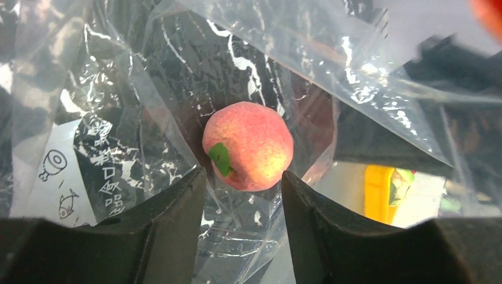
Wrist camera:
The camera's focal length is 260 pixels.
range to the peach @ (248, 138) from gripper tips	39 mm
